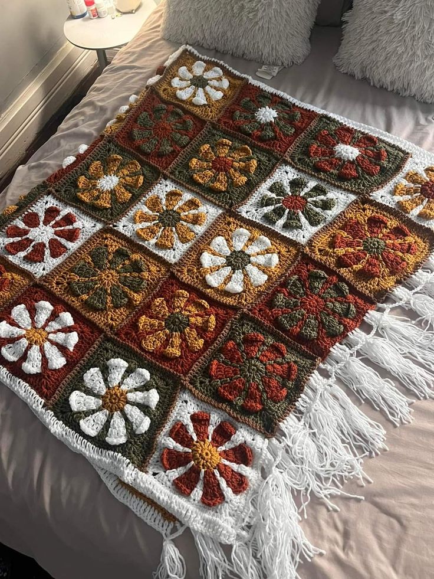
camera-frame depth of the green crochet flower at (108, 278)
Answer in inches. The green crochet flower at (108, 278) is at a depth of 65.2 inches.
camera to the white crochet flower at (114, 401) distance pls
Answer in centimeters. In camera coordinates, the white crochet flower at (114, 401) has a depth of 150.2 centimeters.
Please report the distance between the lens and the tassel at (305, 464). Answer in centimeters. The depth of the tassel at (305, 464) is 142.4 centimeters.
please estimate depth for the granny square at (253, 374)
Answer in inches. The granny square at (253, 374) lies at roughly 59.7 inches from the camera.
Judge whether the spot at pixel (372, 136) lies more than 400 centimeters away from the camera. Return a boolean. False
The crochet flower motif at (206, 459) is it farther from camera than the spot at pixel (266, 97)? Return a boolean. False
